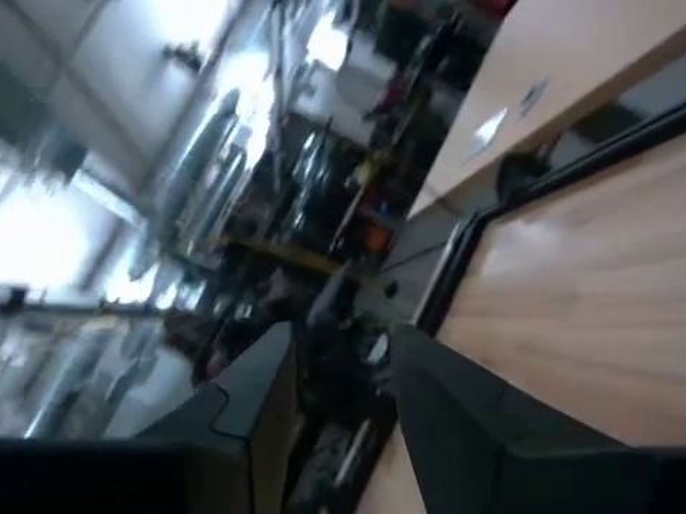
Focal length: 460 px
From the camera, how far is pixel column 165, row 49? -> around 3.56 m
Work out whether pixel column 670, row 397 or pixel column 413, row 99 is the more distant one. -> pixel column 413, row 99
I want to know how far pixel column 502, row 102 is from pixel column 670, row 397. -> around 0.75 m
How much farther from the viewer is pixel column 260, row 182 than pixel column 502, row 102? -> around 3.54 m
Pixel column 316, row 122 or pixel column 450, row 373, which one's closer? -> pixel column 450, row 373
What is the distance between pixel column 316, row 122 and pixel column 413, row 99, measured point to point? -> around 1.07 m
